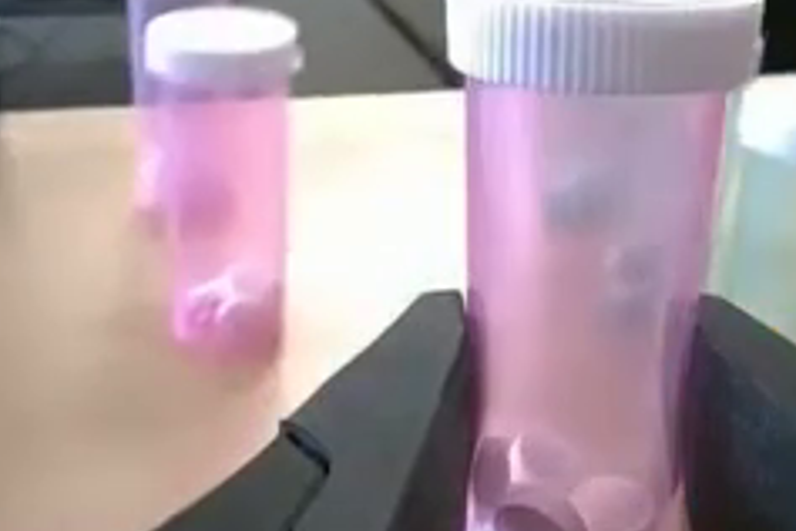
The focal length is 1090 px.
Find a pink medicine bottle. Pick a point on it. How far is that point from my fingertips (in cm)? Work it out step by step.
Where the fingertips would meet: at (591, 350), depth ≈ 11.0 cm
Pink medicine bottle: at (226, 62), depth ≈ 18.6 cm
Forward = object depth - fingertip depth = 18.6 - 11.0 = 7.6 cm
Right of the fingertips ≈ -5.5 cm
Down from the fingertips ≈ -3.6 cm
Straight-line distance = sqrt(forward^2 + right^2 + down^2) = sqrt(7.6^2 + (-5.5)^2 + (-3.6)^2) = 10.0 cm
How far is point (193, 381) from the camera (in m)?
0.201
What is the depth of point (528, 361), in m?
0.093
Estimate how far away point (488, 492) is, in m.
0.097
